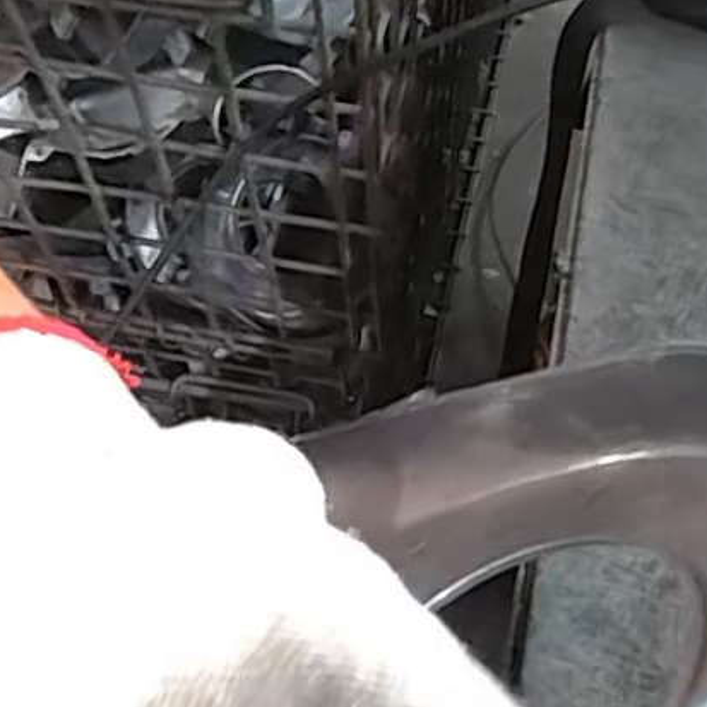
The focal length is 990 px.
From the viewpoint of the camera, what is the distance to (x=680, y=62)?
0.407m

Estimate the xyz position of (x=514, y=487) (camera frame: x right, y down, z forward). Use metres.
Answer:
(0.046, 0.037, 0.282)

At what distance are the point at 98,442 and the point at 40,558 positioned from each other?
0.95 inches

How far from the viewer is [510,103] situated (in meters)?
1.294

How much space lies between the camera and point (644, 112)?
0.391m

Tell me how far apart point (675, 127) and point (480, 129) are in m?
0.889

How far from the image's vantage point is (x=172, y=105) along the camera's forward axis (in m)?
0.543

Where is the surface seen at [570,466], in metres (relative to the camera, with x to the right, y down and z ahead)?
(0.059, 0.030, 0.271)

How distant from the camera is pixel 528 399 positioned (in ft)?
0.901

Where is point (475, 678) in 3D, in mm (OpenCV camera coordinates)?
(19, 48, 155)

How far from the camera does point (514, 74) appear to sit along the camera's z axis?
4.225ft

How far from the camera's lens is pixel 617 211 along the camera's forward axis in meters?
0.370

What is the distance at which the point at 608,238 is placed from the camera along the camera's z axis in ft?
1.197

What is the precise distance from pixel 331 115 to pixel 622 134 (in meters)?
0.155

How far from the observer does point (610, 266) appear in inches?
14.17

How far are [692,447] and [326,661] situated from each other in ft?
0.422
